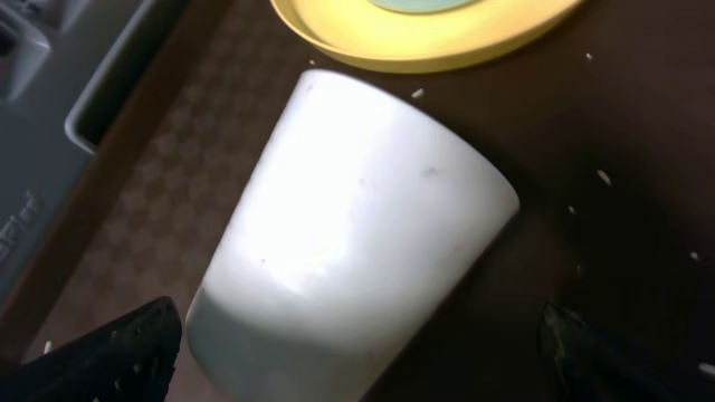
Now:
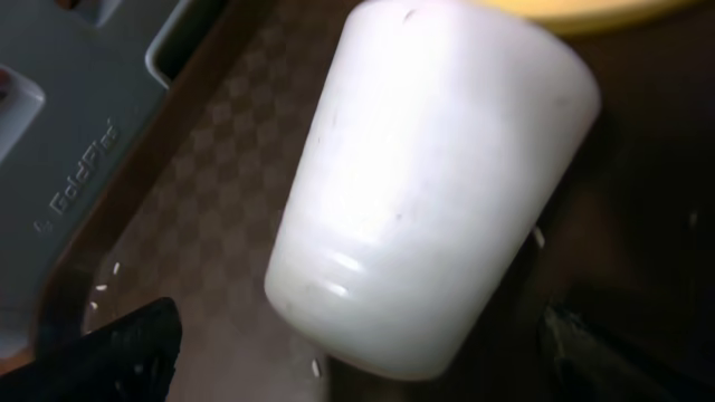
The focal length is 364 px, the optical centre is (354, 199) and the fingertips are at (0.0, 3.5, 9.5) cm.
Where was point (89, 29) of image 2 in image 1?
[4, 102]
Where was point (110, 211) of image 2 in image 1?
[37, 286]
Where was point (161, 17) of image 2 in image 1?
[79, 86]
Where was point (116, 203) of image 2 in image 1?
[44, 277]
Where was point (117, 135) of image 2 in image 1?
[39, 207]
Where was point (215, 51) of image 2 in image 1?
[139, 113]
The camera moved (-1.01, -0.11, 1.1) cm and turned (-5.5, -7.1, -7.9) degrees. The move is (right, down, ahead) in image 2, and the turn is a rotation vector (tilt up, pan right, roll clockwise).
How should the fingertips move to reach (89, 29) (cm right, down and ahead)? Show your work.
In image 1: (4, 102)
Lens distortion: small
Corrected for the turn = (4, 102) rotated by (5.5, 7.1, 7.9) degrees = (89, 34)
Shift in y = 34 - 29 = 5 px, too small to triangulate
Depth by eye: about 15.8 cm
Right of the camera: about -11.6 cm
Down from the camera: about -7.5 cm
From the fingertips = (right, down, depth) - fingertips = (-11.6, -7.5, 15.8) - (0.0, 3.5, 9.5) = (-11.6, -11.0, 6.3) cm
Is that point where the fingertips would close? no
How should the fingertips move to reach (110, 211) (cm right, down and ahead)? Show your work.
In image 1: (37, 286)
Lens distortion: small
Corrected for the turn = (37, 286) rotated by (5.5, 7.1, 7.9) degrees = (106, 207)
Shift in x = 106 - 110 = -4 px, too small to triangulate
Depth by eye: about 18.4 cm
Right of the camera: about -12.5 cm
Down from the camera: about 0.6 cm
From the fingertips = (right, down, depth) - fingertips = (-12.5, 0.6, 18.4) - (0.0, 3.5, 9.5) = (-12.5, -2.9, 8.9) cm
Is that point where the fingertips would close? no
